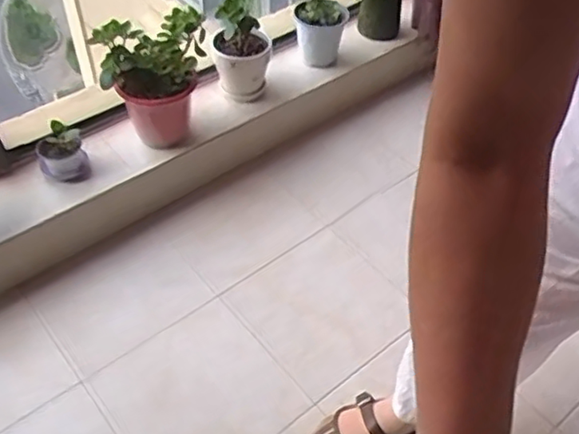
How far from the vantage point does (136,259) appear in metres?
1.31

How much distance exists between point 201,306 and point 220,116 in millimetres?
475

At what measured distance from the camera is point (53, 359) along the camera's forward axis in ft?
3.76

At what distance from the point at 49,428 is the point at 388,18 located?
127.1 cm

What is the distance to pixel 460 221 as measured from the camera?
1.149 feet

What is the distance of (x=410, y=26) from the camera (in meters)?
1.70

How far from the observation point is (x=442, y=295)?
14.06 inches

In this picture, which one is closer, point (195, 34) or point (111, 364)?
point (111, 364)

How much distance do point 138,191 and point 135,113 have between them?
0.16m

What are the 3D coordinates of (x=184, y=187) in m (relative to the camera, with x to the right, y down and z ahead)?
(-0.232, -0.065, 1.401)

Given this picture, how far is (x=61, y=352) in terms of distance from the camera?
115.7 centimetres

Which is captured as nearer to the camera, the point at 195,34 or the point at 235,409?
the point at 235,409

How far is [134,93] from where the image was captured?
1.25 metres

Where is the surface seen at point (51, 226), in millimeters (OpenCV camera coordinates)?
(-460, 19, 1226)

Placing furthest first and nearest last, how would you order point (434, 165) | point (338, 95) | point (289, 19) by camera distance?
point (289, 19)
point (338, 95)
point (434, 165)

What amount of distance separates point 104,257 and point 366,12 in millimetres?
917

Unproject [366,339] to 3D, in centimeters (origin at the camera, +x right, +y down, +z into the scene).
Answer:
(14.9, 23.5, 121.6)

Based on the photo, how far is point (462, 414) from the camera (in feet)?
1.20

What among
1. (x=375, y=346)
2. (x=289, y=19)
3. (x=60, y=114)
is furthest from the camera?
(x=289, y=19)

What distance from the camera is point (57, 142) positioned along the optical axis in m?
1.23

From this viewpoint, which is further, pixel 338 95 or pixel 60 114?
pixel 338 95

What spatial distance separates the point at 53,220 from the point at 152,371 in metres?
0.35

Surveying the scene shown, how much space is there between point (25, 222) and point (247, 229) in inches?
17.38
